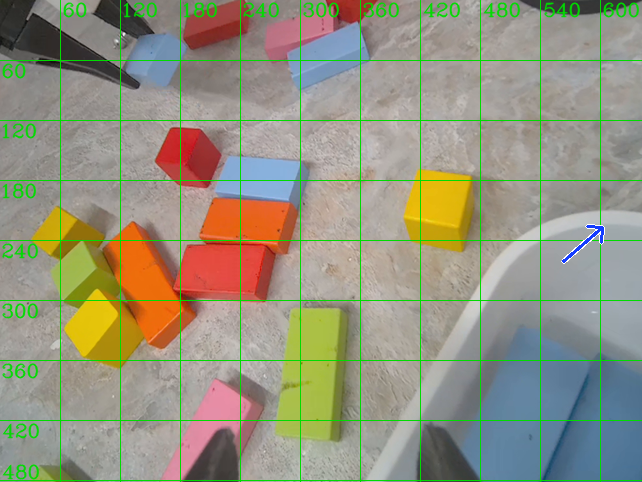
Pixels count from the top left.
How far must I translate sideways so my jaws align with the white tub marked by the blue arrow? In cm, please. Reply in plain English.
Probably 10 cm right.
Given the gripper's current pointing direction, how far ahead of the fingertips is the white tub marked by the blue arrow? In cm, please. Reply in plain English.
I'd say 9 cm.
